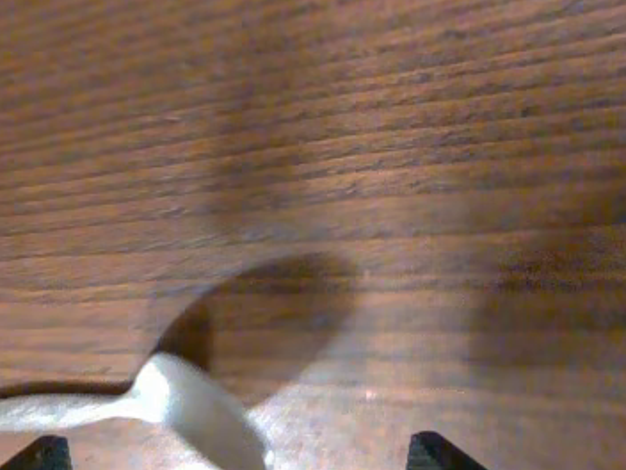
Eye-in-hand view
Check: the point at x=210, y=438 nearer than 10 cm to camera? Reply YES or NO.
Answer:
NO
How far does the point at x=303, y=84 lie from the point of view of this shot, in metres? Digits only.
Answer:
0.096
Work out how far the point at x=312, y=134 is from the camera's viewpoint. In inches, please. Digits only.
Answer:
3.9
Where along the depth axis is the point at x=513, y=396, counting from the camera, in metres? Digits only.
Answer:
0.106
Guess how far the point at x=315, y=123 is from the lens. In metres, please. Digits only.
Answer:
0.098
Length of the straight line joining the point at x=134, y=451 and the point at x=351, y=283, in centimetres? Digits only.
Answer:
7.4
